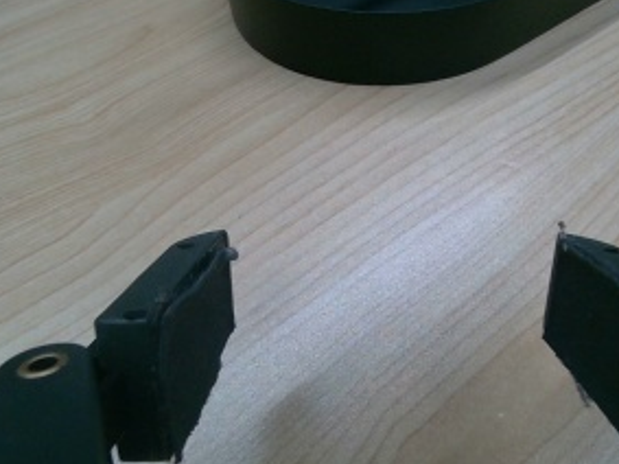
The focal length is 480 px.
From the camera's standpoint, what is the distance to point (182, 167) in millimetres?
174

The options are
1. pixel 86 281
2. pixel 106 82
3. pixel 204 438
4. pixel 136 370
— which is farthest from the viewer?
pixel 106 82

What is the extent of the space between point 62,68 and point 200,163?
96mm

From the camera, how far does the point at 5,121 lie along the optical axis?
0.657 ft

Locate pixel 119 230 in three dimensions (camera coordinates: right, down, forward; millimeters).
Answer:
(-62, 0, 160)

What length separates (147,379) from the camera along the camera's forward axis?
70 millimetres

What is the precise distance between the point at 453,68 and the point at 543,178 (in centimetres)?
6.0

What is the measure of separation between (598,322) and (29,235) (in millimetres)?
166

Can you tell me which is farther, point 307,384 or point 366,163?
point 366,163

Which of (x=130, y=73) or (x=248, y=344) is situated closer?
(x=248, y=344)

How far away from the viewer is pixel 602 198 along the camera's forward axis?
14.6cm

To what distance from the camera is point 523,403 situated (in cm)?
11.3

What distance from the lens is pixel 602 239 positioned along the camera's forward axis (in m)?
0.137

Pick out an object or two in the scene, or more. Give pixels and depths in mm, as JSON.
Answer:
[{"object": "black oval tray", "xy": [372, 55], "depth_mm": 181}]

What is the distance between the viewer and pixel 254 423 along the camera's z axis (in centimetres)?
11.9

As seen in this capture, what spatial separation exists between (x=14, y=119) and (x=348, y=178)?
0.141 m

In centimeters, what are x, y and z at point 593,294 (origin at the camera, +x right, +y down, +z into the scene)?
(4.9, 1.1, 7.8)

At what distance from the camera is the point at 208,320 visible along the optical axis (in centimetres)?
8.6
